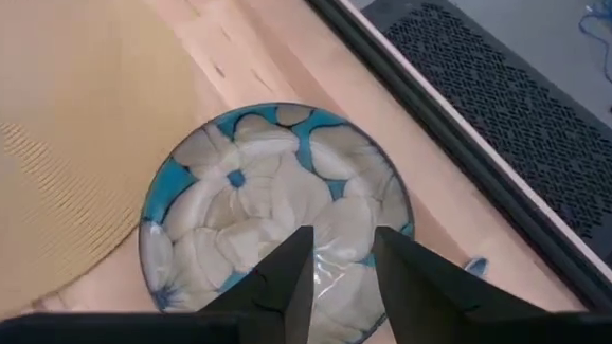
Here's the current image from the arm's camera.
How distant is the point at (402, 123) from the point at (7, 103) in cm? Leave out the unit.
37.5
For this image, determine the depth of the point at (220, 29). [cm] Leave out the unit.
37.2
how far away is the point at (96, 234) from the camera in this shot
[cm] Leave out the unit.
28.3
